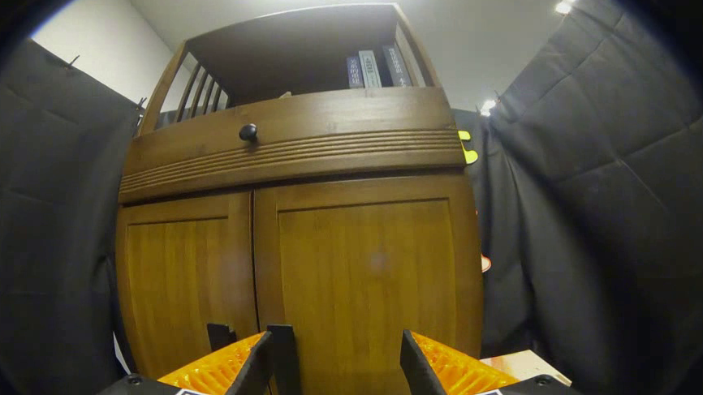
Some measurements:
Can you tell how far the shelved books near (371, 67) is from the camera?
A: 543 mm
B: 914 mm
A
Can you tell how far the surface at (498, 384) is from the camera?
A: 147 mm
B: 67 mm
B
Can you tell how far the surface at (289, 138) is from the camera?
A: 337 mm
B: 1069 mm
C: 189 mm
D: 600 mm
A
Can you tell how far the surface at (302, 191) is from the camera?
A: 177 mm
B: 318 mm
B
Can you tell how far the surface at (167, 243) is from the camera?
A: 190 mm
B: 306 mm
B
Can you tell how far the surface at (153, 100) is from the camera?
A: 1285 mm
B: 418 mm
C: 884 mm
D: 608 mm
B
